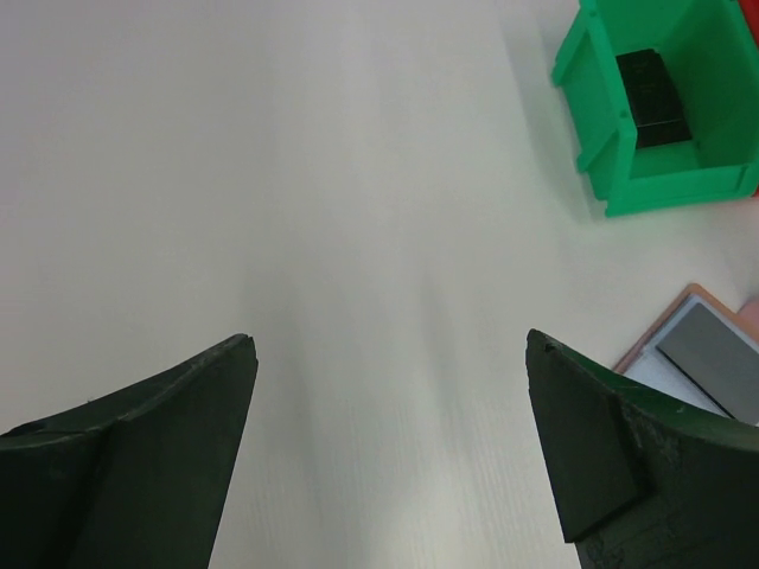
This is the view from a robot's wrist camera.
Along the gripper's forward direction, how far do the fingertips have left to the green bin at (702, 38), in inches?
roughly 12.8 in
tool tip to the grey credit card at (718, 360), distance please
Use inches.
roughly 12.7 in
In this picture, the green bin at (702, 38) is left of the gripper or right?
right
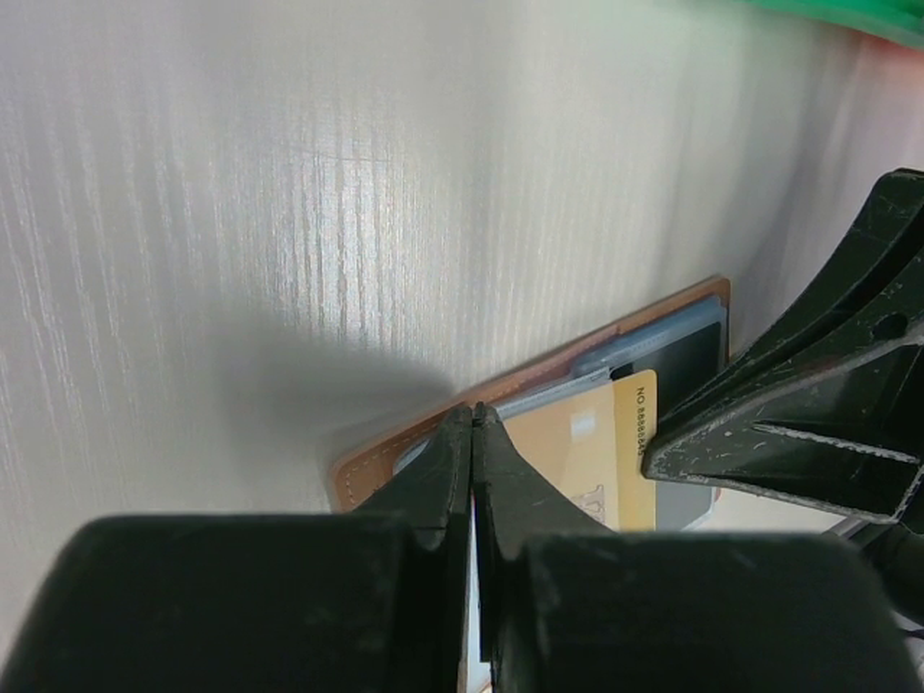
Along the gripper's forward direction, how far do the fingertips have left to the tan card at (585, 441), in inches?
roughly 0.3 in
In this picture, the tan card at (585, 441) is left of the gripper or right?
right
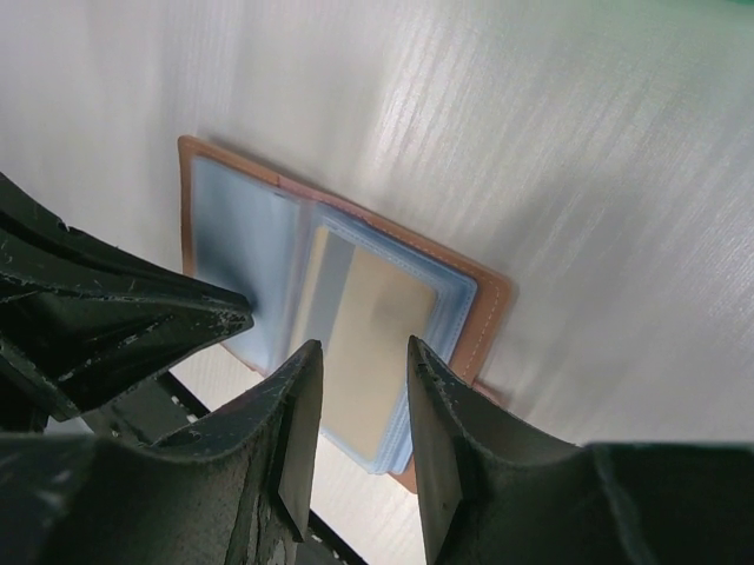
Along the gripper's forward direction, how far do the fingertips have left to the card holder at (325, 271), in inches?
roughly 1.5 in
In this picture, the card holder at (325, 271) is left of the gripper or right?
left
